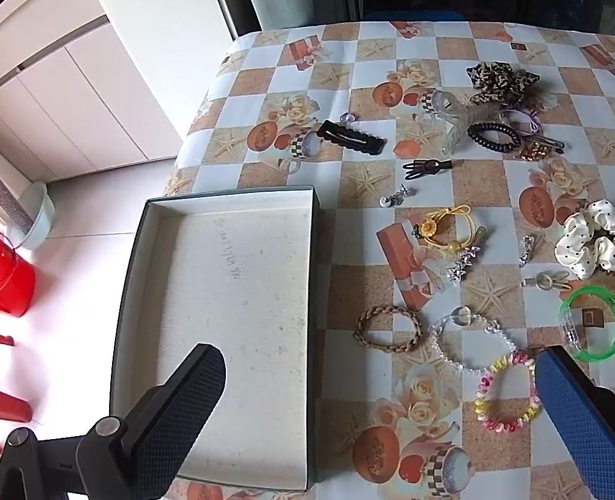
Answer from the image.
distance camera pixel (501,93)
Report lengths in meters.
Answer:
0.376
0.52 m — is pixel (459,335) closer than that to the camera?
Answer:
yes
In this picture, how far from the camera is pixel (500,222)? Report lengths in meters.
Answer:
0.345
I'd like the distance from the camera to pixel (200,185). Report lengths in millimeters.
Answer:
457
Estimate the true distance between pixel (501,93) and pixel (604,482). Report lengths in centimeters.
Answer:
43.9
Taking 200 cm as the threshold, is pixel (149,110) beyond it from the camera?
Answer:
no
